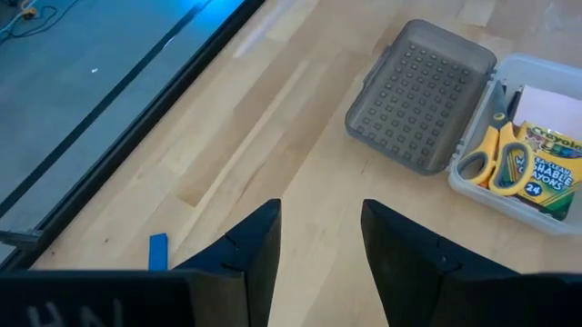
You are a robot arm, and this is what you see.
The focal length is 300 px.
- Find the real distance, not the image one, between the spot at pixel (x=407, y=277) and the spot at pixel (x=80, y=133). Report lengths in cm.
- 150.5 cm
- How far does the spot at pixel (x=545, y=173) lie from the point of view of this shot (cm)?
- 30.9 cm
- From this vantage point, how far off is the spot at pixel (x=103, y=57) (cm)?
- 155.5 cm
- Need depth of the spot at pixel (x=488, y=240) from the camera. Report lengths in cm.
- 32.3 cm
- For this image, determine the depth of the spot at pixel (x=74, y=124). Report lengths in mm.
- 1348 mm
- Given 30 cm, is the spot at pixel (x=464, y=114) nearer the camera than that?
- nope
